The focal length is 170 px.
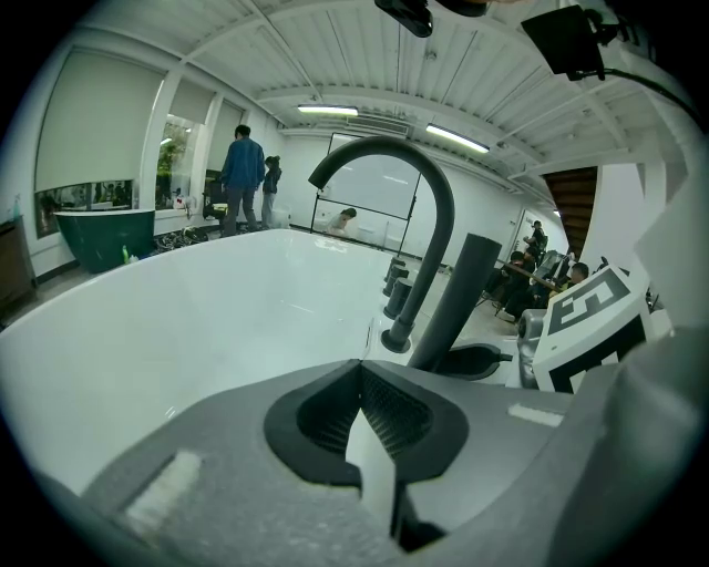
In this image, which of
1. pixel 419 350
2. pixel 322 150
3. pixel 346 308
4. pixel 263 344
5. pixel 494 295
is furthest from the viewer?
pixel 322 150

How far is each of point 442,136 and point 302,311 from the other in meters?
4.14

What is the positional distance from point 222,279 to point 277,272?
37.5 centimetres

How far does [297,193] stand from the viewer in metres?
3.84

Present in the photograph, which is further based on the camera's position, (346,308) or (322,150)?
(322,150)

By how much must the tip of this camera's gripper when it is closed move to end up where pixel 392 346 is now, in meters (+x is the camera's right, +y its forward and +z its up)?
(0.053, 0.164, -0.057)

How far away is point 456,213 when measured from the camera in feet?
11.40

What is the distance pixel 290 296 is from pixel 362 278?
1.527 ft

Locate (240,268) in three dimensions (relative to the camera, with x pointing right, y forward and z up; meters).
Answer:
(-0.535, 0.681, 0.062)

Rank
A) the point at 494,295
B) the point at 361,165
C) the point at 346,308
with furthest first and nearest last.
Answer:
the point at 494,295, the point at 361,165, the point at 346,308

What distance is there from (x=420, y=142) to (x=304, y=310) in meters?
4.40

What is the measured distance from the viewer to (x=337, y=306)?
1.00m

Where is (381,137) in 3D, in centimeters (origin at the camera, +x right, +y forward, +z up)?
(3.0, 16.6, 17.7)

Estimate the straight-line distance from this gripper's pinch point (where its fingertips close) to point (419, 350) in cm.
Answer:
7.2

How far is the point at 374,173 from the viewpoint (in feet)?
5.92

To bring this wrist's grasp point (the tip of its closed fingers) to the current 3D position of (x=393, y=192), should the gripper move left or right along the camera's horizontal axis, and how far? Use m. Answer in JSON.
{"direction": "right", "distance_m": 0.441}

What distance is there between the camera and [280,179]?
3.75m

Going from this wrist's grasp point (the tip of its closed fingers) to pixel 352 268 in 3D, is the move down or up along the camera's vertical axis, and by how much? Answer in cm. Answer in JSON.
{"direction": "up", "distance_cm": 13.2}

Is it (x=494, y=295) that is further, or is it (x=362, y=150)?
(x=494, y=295)

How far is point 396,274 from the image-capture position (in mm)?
422

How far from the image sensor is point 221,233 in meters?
2.21

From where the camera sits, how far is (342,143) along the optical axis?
1.68 meters

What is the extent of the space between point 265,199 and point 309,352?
3.26 meters

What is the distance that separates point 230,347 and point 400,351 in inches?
29.66

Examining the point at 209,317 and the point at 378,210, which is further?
the point at 378,210

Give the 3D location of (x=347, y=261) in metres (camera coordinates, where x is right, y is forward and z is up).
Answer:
(-0.057, 0.977, 0.118)

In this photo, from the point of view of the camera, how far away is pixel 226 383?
0.50 m
